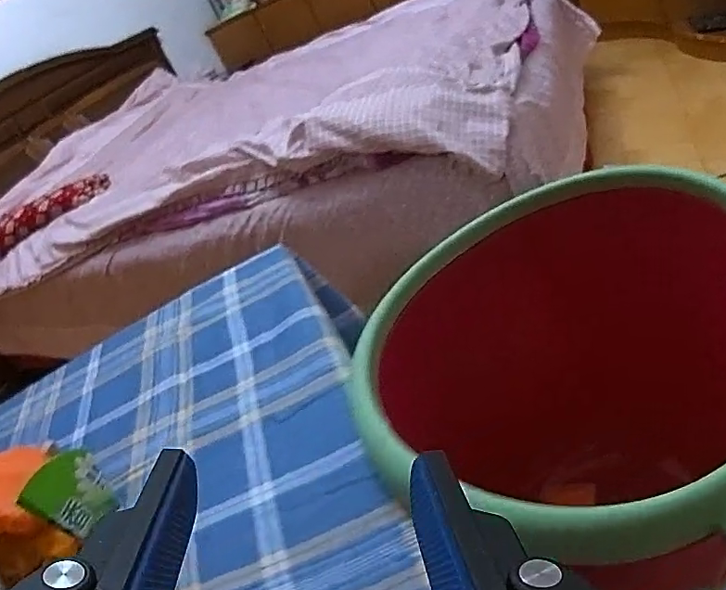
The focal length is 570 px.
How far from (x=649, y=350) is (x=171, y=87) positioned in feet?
9.198

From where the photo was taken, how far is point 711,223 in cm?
28.9

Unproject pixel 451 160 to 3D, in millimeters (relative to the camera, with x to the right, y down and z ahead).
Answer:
(129, -193, 809)

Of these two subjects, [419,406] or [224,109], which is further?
[224,109]

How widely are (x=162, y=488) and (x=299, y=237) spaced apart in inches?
34.85

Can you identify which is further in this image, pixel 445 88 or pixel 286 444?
pixel 445 88

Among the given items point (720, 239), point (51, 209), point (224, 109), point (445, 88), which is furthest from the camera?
point (224, 109)

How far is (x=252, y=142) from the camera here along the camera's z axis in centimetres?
103.7

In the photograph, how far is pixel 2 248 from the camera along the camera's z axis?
1.596 meters

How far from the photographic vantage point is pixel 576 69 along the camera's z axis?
1709 millimetres

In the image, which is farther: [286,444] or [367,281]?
[367,281]

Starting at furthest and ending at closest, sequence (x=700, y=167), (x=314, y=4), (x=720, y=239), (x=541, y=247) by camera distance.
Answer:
1. (x=314, y=4)
2. (x=700, y=167)
3. (x=541, y=247)
4. (x=720, y=239)

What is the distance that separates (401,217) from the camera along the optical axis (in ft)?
2.882

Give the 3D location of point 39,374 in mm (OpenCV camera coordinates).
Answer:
(-1156, 280, 1812)

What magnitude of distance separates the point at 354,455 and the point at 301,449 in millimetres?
35

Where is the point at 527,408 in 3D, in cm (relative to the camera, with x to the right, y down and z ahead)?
(12.5, 8.4, 41.5)

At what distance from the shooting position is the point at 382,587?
0.688 feet

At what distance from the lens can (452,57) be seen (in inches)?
41.36

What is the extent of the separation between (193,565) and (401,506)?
11.1 cm

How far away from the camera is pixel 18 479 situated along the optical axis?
0.990 feet

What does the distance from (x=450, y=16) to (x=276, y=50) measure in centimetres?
218.7

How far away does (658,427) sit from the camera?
41.6 centimetres

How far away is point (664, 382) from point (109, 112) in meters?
2.857
